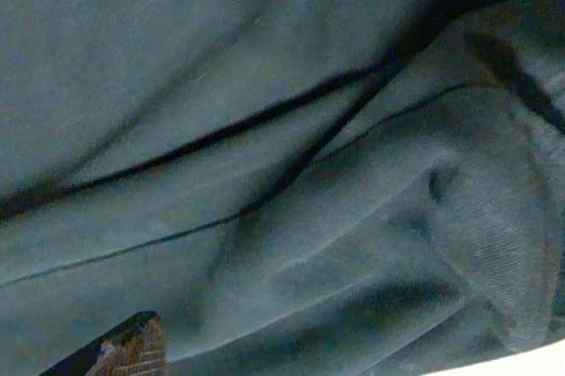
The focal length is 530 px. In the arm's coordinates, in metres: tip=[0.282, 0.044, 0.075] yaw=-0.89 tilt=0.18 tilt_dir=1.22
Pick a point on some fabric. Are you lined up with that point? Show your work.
Fabric: pixel (330, 112)
Going straight down, the gripper lands at: (385, 209)
Gap right in the image ≈ -0.019 m
Gap up in the image ≈ 0.028 m
Image right, in the arm's axes = (cos(yaw), sin(yaw)) = (cos(-0.89), sin(-0.89)) = (0.629, -0.777)
Image up, in the arm's axes = (-sin(yaw), cos(yaw)) = (0.777, 0.629)
Move = gap right * image right + gap up * image up = -0.019 * (0.629, -0.777) + 0.028 * (0.777, 0.629) = (0.010, 0.032) m
Target = tip + move = (0.282, 0.044) + (0.010, 0.032) = (0.292, 0.076) m
Distance to move = sqrt(0.010^2 + 0.032^2) = 0.034 m
Lined up (within 0.02 m)? 0.034 >= 0.02, so no
